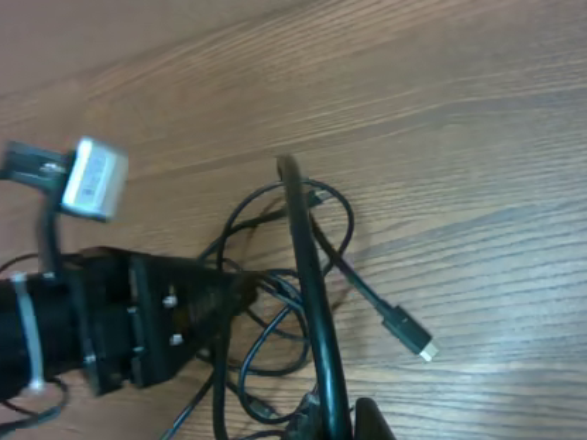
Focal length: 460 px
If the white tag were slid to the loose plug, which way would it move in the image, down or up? Down.
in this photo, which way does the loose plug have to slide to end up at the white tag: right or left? Left.
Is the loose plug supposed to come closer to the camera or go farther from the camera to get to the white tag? Closer.
